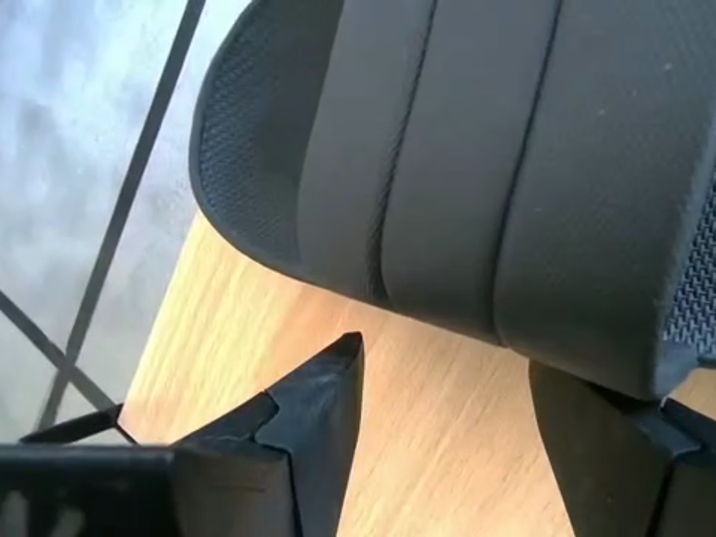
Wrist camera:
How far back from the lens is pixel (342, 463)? 3.4 inches
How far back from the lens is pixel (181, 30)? 63.1 inches
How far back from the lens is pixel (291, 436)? 2.5 inches
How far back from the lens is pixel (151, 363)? 7.2 inches
